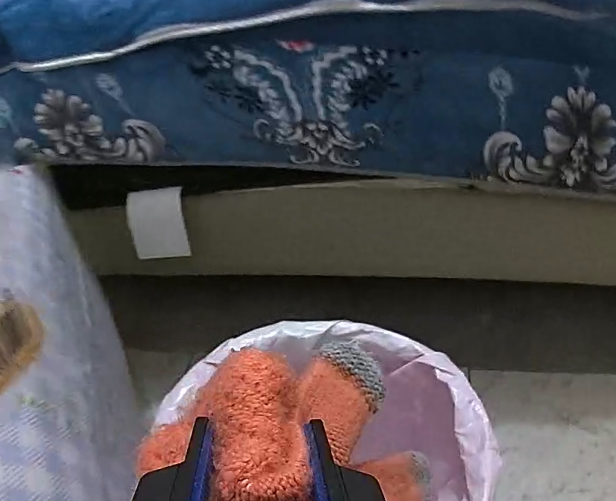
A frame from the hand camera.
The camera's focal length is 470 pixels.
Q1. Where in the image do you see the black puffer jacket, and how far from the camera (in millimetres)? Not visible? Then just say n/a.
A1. n/a

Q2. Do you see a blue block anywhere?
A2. no

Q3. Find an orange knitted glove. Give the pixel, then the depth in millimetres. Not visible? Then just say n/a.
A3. (261, 473), 92 millimeters

